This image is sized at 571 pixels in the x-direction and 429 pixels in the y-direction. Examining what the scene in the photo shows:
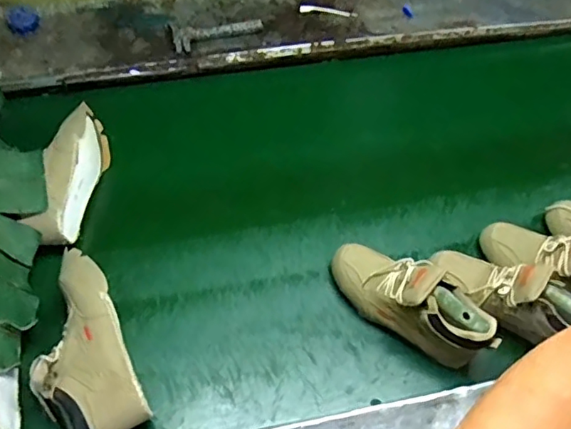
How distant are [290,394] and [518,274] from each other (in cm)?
40.9

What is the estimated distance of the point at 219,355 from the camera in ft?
2.889

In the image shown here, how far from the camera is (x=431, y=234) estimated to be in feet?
3.261

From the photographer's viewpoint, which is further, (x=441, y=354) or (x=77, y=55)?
(x=77, y=55)

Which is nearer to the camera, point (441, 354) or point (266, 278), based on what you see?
point (441, 354)

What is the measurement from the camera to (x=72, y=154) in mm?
967

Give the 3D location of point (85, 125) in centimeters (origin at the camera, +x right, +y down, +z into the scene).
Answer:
(-37.0, -16.4, 100.8)

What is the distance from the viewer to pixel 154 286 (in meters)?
0.921

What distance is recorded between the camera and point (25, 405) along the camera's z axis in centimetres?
81.6

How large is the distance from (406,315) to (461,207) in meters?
0.301

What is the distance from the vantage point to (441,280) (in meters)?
0.856

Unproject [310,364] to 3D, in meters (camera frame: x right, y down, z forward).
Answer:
(0.040, 0.243, 0.884)

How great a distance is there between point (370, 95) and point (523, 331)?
609 millimetres

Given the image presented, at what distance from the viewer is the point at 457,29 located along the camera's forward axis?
1263 mm

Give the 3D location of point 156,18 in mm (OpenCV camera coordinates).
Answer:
(-303, -458, 1280)

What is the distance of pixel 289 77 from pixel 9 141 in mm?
603

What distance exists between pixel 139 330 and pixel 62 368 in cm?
14.6

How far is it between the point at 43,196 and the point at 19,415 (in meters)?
0.346

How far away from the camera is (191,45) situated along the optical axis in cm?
119.4

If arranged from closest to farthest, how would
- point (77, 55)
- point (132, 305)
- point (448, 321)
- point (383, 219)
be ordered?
point (448, 321) → point (132, 305) → point (383, 219) → point (77, 55)

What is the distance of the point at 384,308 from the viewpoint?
880 mm

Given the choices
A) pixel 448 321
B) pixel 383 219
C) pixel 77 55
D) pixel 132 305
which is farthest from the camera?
pixel 77 55

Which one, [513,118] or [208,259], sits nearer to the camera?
[208,259]
